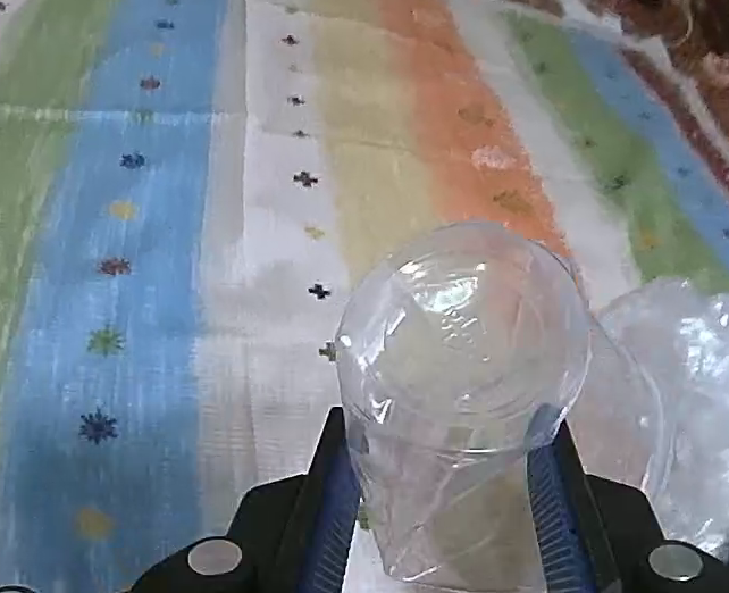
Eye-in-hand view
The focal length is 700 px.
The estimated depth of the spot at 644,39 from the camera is 41.3 inches.
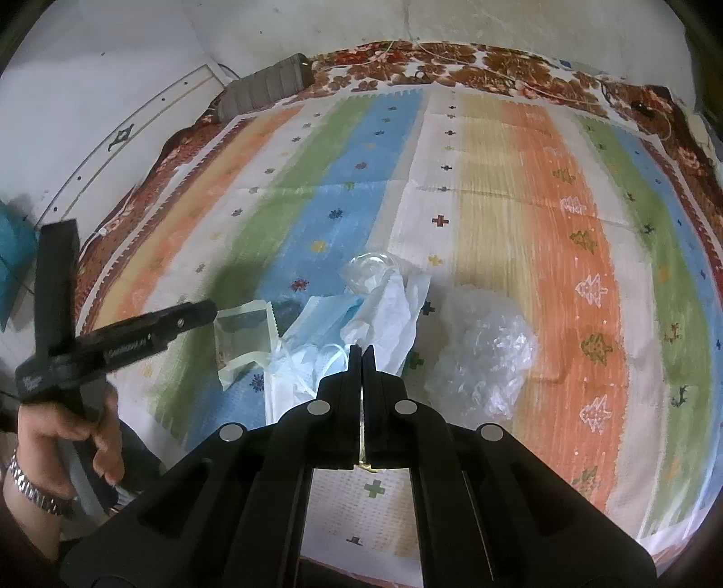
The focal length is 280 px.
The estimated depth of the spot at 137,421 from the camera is 10.2 inches.
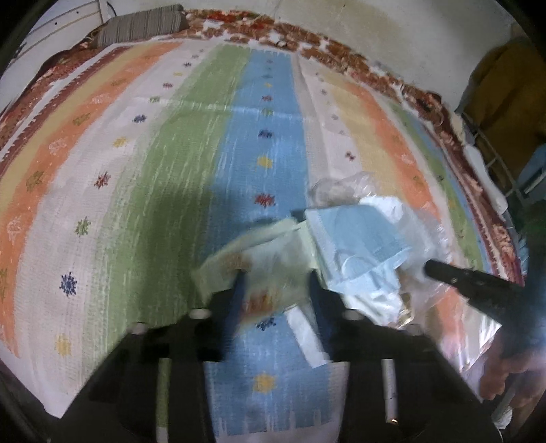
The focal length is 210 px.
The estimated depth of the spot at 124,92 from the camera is 9.7 inches.
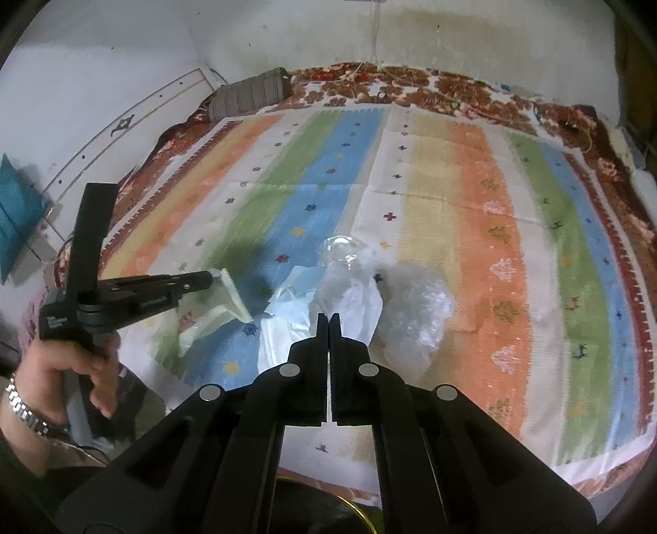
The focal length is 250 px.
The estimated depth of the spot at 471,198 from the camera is 15.6 inches.
